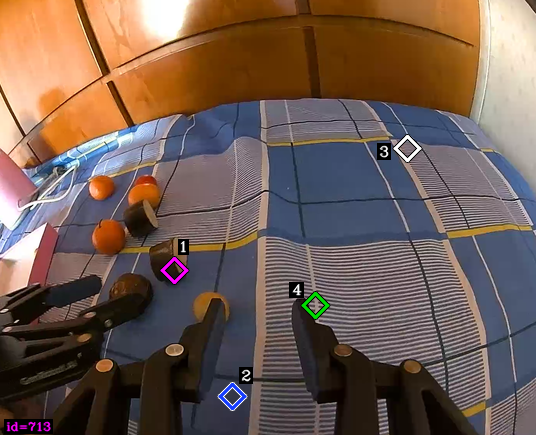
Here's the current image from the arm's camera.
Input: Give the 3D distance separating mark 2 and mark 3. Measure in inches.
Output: 12.6 inches
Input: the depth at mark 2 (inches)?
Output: 4.6 inches
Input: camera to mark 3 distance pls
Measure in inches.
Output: 10.3 inches
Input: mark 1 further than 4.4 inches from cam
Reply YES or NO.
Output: YES
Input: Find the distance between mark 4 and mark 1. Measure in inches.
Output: 4.4 inches
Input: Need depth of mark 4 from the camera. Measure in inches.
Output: 5.8 inches
